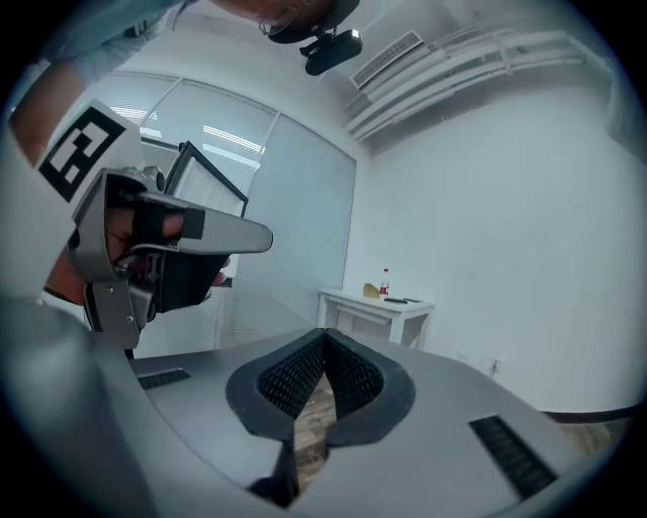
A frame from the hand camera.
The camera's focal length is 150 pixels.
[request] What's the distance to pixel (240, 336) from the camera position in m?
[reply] 0.99
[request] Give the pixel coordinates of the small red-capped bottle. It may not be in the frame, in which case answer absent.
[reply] (384, 283)
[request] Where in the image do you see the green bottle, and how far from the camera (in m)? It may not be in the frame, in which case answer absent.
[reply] absent
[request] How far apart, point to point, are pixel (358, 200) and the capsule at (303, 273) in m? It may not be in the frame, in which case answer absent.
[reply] absent
